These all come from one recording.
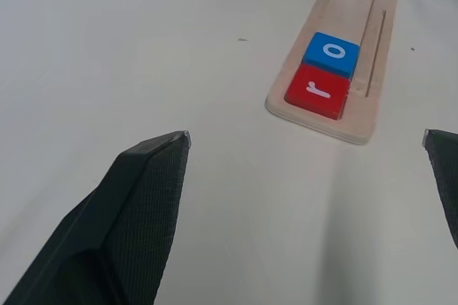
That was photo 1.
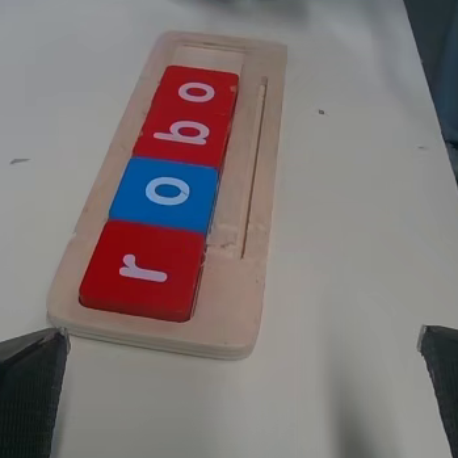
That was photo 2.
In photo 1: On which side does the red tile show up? Right
